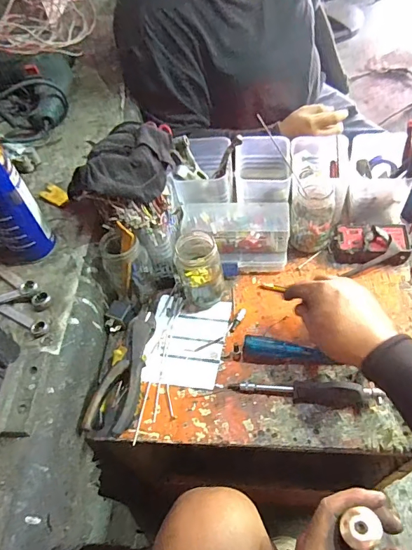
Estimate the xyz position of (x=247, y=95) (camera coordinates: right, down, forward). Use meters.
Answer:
(0.085, -0.345, 0.866)

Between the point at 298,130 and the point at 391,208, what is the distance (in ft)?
0.73

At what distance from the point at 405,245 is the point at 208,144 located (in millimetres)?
349

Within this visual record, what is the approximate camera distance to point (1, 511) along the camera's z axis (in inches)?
15.46

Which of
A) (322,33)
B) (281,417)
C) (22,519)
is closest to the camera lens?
(22,519)

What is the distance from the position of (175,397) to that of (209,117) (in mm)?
576

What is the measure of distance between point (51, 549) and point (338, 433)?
1.135 ft

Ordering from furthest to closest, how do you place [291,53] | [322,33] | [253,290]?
[322,33]
[291,53]
[253,290]

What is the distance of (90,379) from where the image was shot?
54.9cm

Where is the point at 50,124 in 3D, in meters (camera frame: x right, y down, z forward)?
(-0.262, -0.247, 0.758)

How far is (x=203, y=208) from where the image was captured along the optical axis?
2.209ft

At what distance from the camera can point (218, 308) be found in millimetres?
614

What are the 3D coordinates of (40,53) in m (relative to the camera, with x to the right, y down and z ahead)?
(-0.293, -0.386, 0.816)

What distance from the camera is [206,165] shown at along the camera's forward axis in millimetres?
730

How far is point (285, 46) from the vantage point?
33.94 inches

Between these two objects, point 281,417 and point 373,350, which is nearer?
point 373,350

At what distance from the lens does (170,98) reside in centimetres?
81.0

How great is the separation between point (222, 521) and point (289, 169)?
0.52 metres

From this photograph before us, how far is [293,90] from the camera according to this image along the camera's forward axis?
35.36 inches

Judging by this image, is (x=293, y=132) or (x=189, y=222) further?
(x=293, y=132)

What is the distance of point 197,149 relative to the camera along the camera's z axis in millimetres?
716

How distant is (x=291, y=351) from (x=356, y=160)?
350mm

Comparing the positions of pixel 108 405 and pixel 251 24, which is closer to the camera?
pixel 108 405
